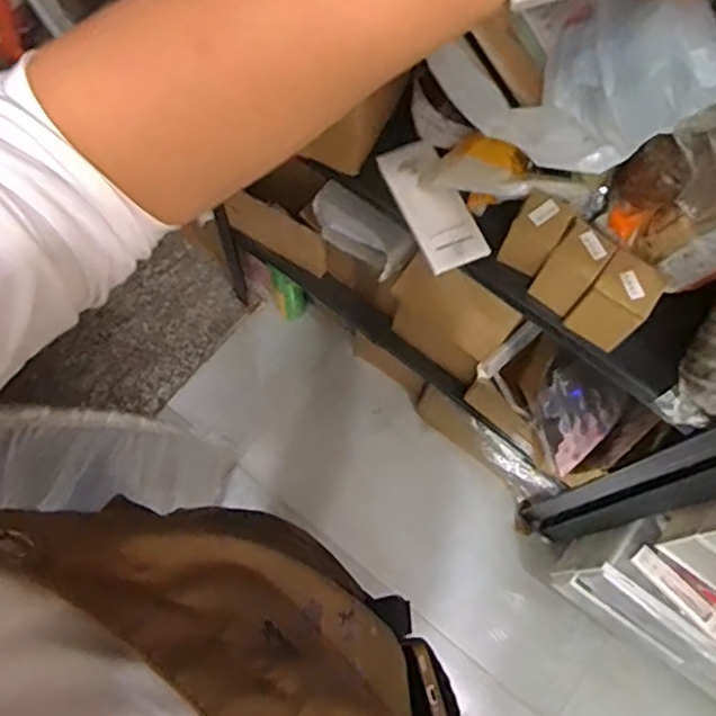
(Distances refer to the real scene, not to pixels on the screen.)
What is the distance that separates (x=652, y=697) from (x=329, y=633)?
1126 millimetres

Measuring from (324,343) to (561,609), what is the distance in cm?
74.2

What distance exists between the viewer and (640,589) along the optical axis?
109.6 cm

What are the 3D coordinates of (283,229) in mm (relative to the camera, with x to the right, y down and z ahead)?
(-130, -224, 1225)

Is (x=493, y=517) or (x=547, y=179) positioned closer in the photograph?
(x=547, y=179)

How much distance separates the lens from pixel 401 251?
0.966m

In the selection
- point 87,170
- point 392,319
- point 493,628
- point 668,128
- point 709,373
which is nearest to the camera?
point 87,170

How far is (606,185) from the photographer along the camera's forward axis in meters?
0.759

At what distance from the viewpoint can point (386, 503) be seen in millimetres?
1535

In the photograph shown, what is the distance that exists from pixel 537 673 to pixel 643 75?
121.3cm

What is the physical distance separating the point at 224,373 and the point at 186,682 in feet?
4.504

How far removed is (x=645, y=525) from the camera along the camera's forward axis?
105.1 centimetres

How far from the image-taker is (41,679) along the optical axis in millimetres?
219

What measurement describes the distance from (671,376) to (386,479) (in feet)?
2.765

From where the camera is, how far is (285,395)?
1.576m

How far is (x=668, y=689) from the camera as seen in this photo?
49.58 inches

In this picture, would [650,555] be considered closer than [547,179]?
No

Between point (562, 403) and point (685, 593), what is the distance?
1.302 ft

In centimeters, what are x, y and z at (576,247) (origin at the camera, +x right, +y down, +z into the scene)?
(22.2, -11.2, 71.5)

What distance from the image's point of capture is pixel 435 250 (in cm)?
79.6

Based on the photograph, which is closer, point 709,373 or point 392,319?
point 709,373

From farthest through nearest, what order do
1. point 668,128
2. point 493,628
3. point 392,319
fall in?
point 493,628
point 392,319
point 668,128

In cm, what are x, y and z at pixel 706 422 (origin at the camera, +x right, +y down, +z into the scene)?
(36.6, 6.8, 74.2)
